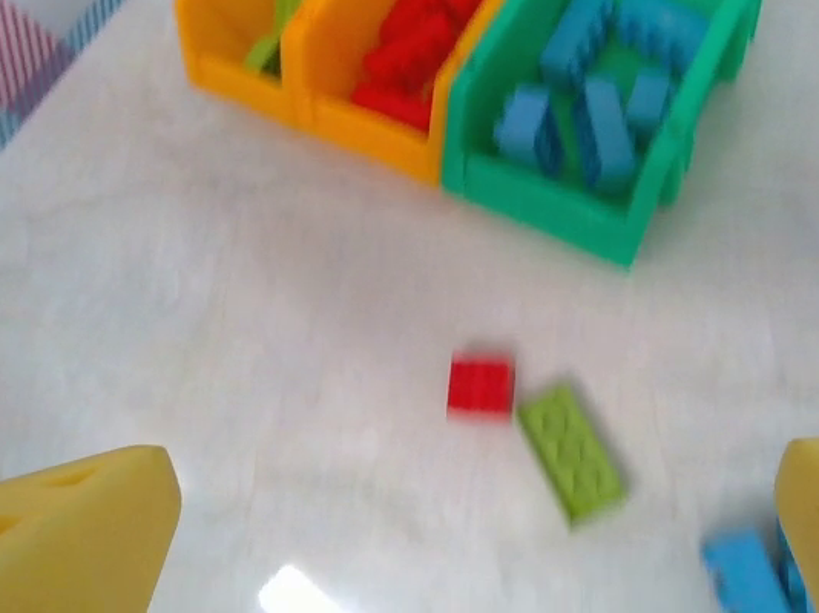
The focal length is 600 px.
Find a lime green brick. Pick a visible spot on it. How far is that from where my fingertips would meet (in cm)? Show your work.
Where the fingertips would meet: at (474, 474), depth ~ 9.3 cm
Lime green brick: at (586, 481), depth ~ 29.4 cm
Forward = object depth - fingertip depth = 29.4 - 9.3 = 20.1 cm
Right of the fingertips ~ 5.8 cm
Down from the fingertips ~ 8.0 cm
Distance = sqrt(forward**2 + right**2 + down**2) = sqrt(20.1**2 + 5.8**2 + 8.0**2) = 22.4 cm
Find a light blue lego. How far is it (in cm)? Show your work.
Position in the image: (575, 42)
Edges: (559, 24), (602, 47)
Size in the image = sqrt((602 - 559)**2 + (47 - 24)**2) = 49 px
Physical size ~ 3.2 cm
Depth = focal length * physical size / size in the image = 600 * 3.2 / 49 = 39.2 cm
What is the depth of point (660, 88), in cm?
33.5
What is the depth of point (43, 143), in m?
0.53
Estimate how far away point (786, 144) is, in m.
0.34
